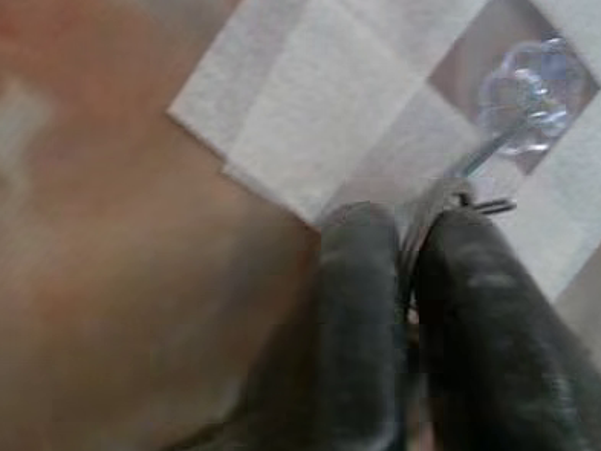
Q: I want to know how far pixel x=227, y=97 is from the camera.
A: Roughly 0.10 meters.
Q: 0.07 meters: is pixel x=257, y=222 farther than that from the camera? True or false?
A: true
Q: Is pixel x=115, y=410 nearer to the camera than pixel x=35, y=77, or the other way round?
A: Pixel x=35, y=77 is closer.
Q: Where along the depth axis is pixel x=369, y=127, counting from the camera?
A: I'd estimate 0.11 meters.
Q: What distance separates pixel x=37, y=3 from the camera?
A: The depth is 0.09 meters.
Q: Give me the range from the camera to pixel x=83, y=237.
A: It's about 0.11 meters away.
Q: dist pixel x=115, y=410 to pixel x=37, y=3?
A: Best guess: 0.08 meters.
